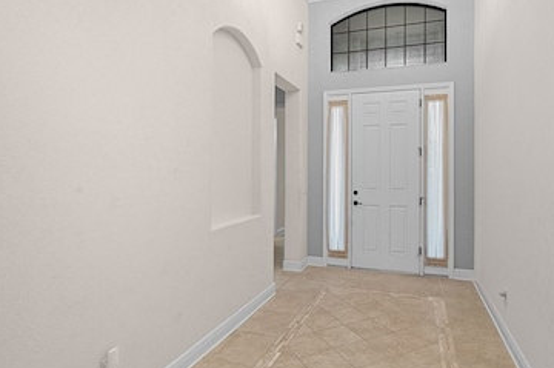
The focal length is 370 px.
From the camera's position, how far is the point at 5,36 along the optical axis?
1.40m

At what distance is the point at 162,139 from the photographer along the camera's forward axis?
2.24 metres

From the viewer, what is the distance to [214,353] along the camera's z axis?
8.99 ft

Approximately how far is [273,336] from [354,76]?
3289 mm

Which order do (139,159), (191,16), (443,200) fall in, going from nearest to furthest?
(139,159) < (191,16) < (443,200)

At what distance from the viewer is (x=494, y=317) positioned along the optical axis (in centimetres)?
310

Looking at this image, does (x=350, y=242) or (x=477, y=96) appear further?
(x=350, y=242)

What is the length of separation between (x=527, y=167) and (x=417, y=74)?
256cm

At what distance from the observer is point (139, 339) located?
2.12 metres

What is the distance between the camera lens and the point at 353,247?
4.86 metres

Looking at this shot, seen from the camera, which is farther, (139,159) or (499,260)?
(499,260)

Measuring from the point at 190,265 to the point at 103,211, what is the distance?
85cm

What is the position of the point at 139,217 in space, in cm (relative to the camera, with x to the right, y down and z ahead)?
(-73, 17, 208)

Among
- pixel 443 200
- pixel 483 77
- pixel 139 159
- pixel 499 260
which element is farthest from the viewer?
pixel 443 200

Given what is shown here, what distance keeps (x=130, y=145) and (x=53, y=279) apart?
72cm

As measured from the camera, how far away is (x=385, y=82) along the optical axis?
4598 millimetres

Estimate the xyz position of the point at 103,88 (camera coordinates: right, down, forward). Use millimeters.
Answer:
(-815, -461, 1823)

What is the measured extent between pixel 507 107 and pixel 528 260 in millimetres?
1157

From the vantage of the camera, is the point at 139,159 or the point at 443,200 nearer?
the point at 139,159

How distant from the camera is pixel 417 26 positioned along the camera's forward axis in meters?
4.53

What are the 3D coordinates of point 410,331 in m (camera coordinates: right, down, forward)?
(1.08, 1.17, 2.99)

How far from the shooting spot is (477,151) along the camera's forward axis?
401 cm

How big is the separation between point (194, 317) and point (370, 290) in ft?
6.90
